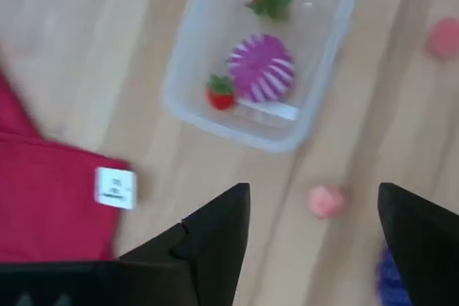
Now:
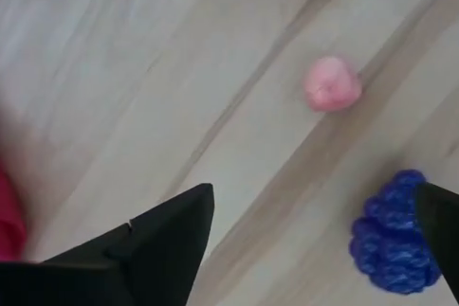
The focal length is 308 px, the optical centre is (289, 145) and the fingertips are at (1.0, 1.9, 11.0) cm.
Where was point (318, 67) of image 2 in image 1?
[311, 195]
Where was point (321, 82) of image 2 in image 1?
[317, 203]
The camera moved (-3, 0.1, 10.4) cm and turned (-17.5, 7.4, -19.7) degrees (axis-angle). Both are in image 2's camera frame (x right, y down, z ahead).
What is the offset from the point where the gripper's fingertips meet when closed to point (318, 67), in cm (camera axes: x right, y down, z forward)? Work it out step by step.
Match in image 1: (311, 195)
Lens distortion: small
With the camera's turn undone = (311, 195) rotated by (17.5, -7.4, 19.7) degrees = (270, 100)
Parallax in x = 270 − 318 = -48 px
Pixels from centre = 270 − 289 = -19 px
Depth = (focal length × move right − pixels from centre × move ahead) / parallax = (308 × (-3) − (-19) × 10.4) / (-48) = (-924 − (-197.6)) / (-48) = -726.4 / (-48) = 15.1 cm
Right of the camera = (x − centre x) × depth / focal length = (318 − 289) × 15.1 / 308 = 1.4 cm
Down from the camera = (y − centre y) × depth / focal length = (67 − 145) × 15.1 / 308 = -3.8 cm
Offset = (right, down, depth) − fingertips = (1.4, -3.8, 15.1) − (1.0, 1.9, 11.0) = (0.4, -5.7, 4.1) cm
Between the fingers? no
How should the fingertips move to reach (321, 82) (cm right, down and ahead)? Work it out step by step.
Match in image 1: (317, 203)
Lens distortion: small
With the camera's turn undone = (317, 203) rotated by (17.5, -7.4, 19.7) degrees = (273, 109)
Parallax in x = 273 − 321 = -48 px
Pixels from centre = 273 − 289 = -16 px
Depth = (focal length × move right − pixels from centre × move ahead) / parallax = (308 × (-3) − (-16) × 10.4) / (-48) = (-924 − (-166.4)) / (-48) = -757.6 / (-48) = 15.8 cm
Right of the camera = (x − centre x) × depth / focal length = (321 − 289) × 15.8 / 308 = 1.6 cm
Down from the camera = (y − centre y) × depth / focal length = (82 − 145) × 15.8 / 308 = -3.2 cm
Offset = (right, down, depth) − fingertips = (1.6, -3.2, 15.8) − (1.0, 1.9, 11.0) = (0.6, -5.1, 4.8) cm
Between the fingers? no
